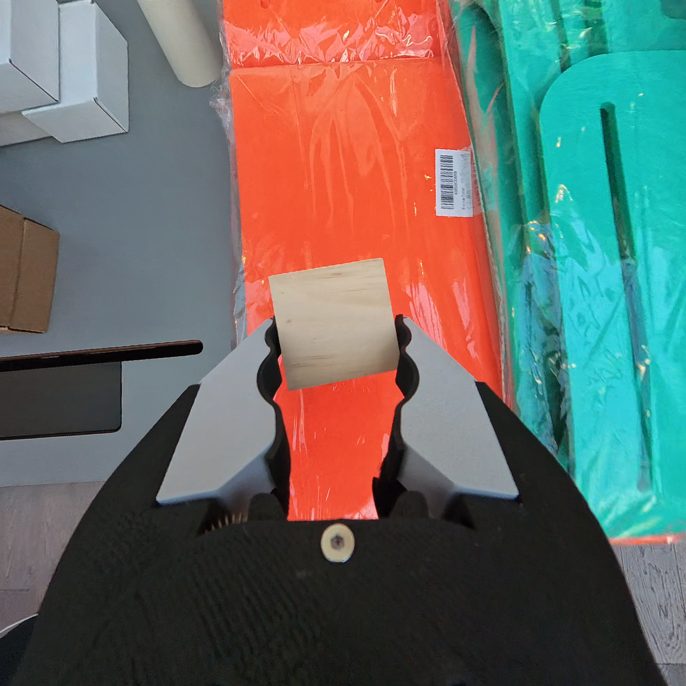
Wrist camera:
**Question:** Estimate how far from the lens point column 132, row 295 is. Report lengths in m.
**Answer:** 0.406 metres

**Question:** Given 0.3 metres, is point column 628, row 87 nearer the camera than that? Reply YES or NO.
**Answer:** YES

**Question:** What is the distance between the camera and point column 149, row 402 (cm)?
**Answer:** 38.9 centimetres

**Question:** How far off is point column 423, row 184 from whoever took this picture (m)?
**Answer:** 0.196 metres

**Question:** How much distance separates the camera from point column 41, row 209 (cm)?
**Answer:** 43.1 centimetres

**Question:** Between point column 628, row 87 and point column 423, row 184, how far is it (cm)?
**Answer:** 10.5 centimetres

